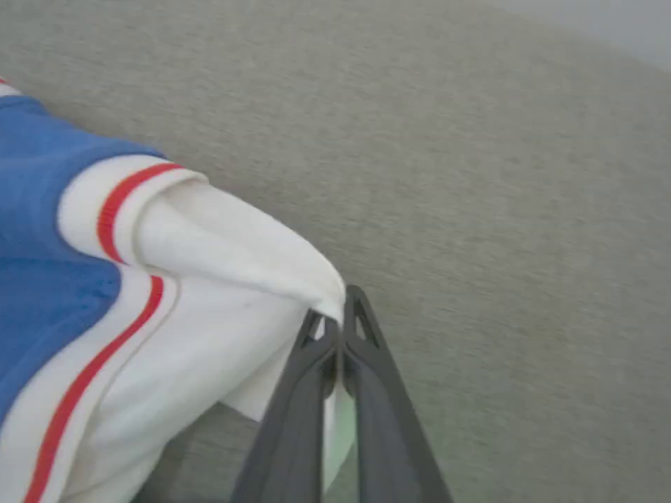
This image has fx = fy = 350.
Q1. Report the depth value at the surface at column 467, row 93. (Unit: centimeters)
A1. 18.3 cm, roughly.

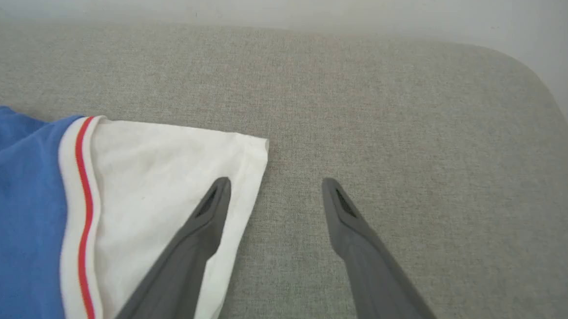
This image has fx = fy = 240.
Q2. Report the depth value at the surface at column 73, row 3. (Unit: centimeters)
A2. 33.0 cm, roughly.

